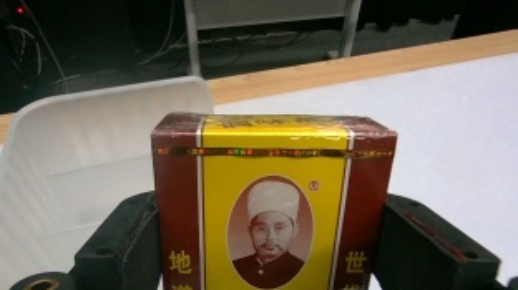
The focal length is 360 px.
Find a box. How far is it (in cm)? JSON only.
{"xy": [273, 181], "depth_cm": 8.4}
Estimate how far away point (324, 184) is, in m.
0.08
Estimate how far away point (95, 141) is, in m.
0.25
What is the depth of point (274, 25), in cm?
175.2
